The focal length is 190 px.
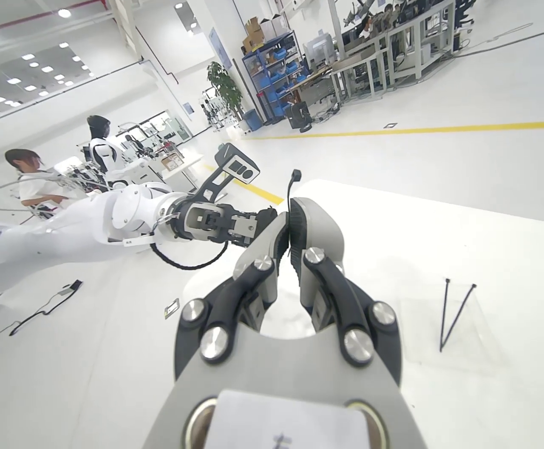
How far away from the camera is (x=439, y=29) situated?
9.847 ft

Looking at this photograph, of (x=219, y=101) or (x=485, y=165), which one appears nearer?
(x=485, y=165)

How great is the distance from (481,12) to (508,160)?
5064mm

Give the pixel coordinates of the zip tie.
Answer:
(296,176)

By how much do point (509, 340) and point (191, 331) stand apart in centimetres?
37.9

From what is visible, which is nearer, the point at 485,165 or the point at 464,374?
the point at 464,374

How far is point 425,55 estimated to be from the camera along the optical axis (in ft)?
9.487

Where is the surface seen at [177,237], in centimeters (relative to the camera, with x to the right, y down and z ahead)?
(-17.1, 4.2, 29.0)

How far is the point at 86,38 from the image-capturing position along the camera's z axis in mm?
4719

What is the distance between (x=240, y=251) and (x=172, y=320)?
1.356 m

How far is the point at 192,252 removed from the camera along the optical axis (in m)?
2.050

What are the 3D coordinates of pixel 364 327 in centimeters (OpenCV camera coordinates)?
(2.5, 3.9, 6.2)

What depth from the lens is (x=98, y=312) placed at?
192.4cm

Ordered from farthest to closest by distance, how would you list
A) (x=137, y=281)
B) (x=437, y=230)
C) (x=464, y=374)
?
1. (x=137, y=281)
2. (x=437, y=230)
3. (x=464, y=374)

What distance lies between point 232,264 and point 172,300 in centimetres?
148.2

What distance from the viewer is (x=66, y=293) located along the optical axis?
8.187 feet

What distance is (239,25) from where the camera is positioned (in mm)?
3705

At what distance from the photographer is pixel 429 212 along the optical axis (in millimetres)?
431
